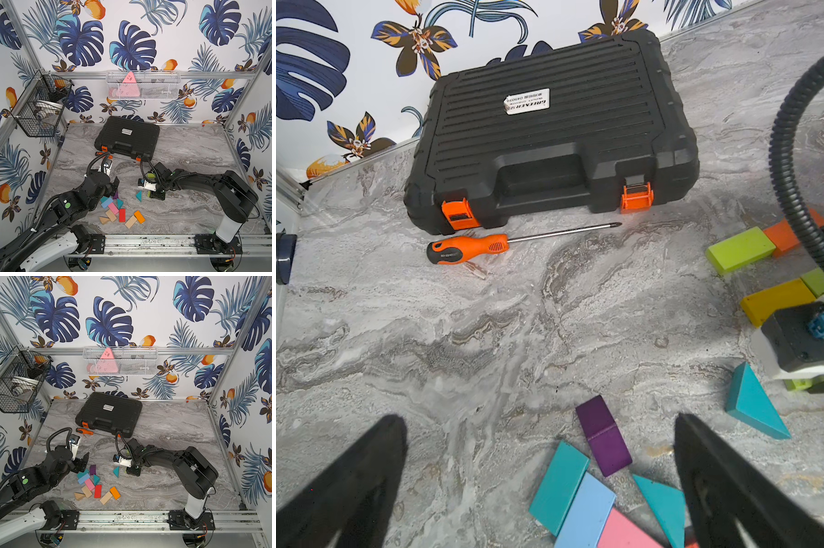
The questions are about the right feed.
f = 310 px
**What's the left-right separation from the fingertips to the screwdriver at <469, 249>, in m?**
Left 0.093 meters

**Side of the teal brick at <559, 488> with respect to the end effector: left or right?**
Right

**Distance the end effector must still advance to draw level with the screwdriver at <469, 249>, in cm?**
About 30.3 centimeters

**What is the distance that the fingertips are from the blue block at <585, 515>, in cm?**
About 22.1 centimeters

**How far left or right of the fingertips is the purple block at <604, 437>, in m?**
Right 0.057 meters

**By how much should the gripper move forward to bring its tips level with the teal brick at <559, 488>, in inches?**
About 3.6 inches

